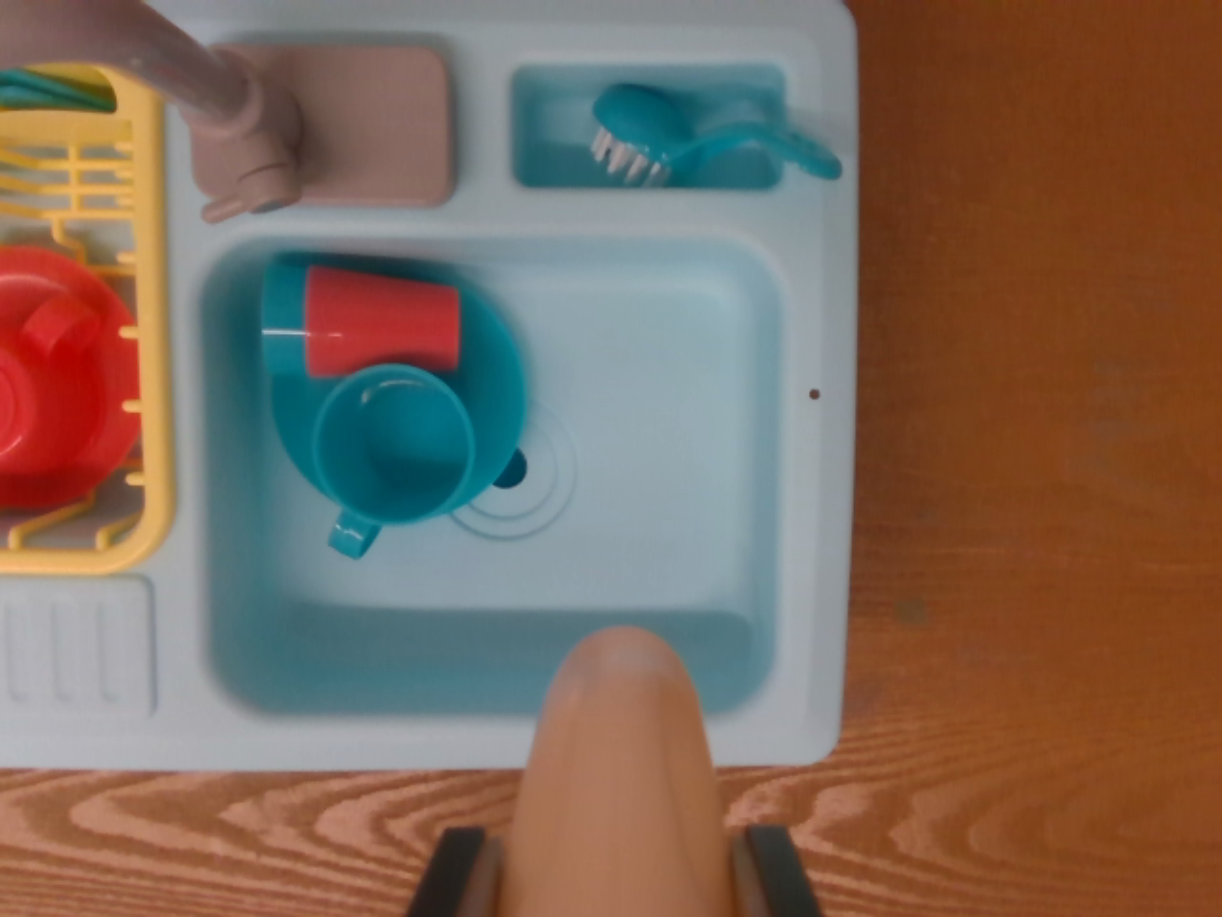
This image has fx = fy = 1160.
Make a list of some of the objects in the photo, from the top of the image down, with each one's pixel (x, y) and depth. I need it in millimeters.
- teal brush: [644, 136], 401 mm
- yellow dish rack: [88, 188], 427 mm
- red cup: [354, 321], 416 mm
- toy sink: [690, 350], 460 mm
- red bowl: [67, 371], 427 mm
- teal bowl: [489, 377], 452 mm
- red cup: [50, 386], 417 mm
- teal cup: [392, 444], 460 mm

